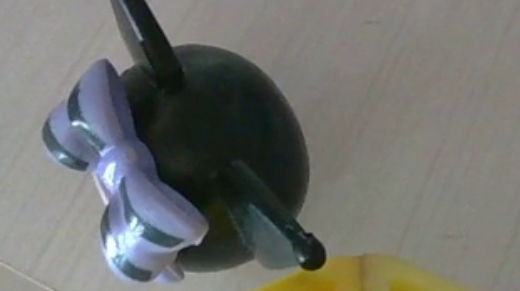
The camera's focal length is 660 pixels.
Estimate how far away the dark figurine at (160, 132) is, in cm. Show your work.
Actual span ≈ 3.0 cm
Endpoints: (89, 170), (266, 77)
Span in the image = sqrt((266 - 89)^2 + (170 - 77)^2) = 200 px
Distance from the camera = focal length * actual span / span in the image = 660 * 3.0 / 200 = 9.9 cm
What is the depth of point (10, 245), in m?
0.14
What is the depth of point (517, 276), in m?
0.14
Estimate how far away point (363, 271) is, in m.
0.09
